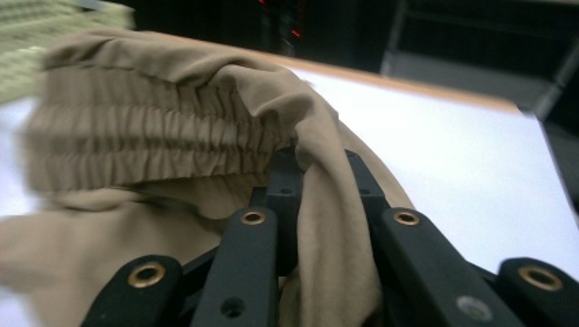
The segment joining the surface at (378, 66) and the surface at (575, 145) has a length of 1.16 m.
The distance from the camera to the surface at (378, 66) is 1.65 m.
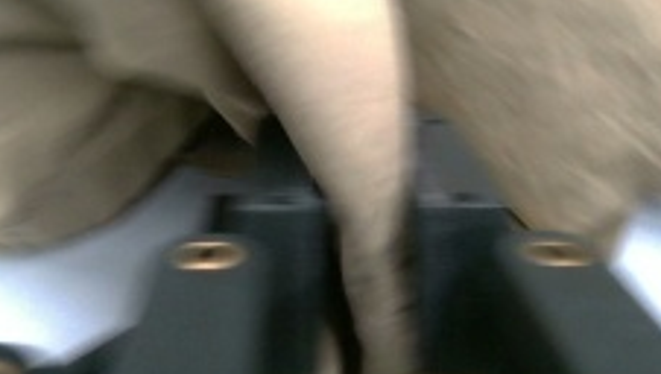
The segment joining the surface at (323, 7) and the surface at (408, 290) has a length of 0.04 m.
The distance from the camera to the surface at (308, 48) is 0.08 m.
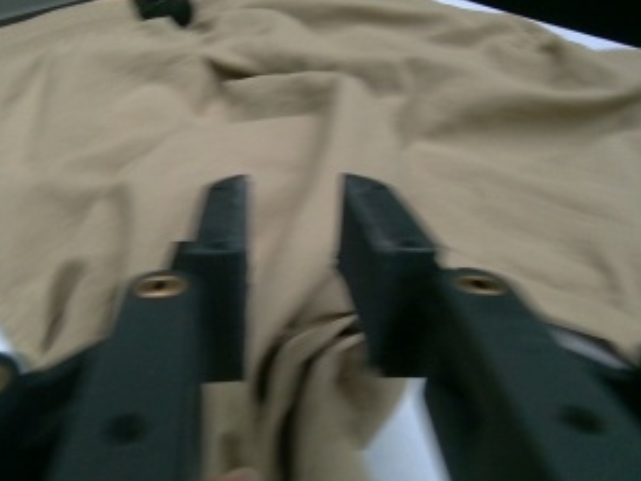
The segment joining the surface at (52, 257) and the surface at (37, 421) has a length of 0.19 m.
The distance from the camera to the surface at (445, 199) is 0.26 m.
